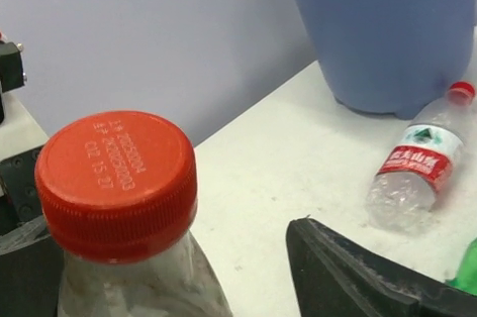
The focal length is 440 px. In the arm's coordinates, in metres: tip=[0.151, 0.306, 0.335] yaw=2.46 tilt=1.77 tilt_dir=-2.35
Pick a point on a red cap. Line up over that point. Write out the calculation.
Red cap: at (114, 163)
Where the gripper would land: below the image
Offset right in the image ≈ 0.007 m
Offset up in the image ≈ -0.024 m (measured in the arm's xy plane; from this camera angle, the point appears above the landing spot)
Image right, in the arm's axes = (cos(yaw), sin(yaw)) = (cos(2.46), sin(2.46)) = (-0.777, 0.630)
Image up, in the arm's axes = (-sin(yaw), cos(yaw)) = (-0.630, -0.777)
Move = offset right × image right + offset up × image up = 0.007 × (-0.777, 0.630) + (-0.024) × (-0.630, -0.777) = (0.010, 0.023) m
New position = tip + move = (0.151, 0.306) + (0.010, 0.023) = (0.161, 0.329) m
Length of the move = √(0.010² + 0.023²) = 0.025 m
Lined up already (within 0.02 m)? 0.025 ≥ 0.02, so no
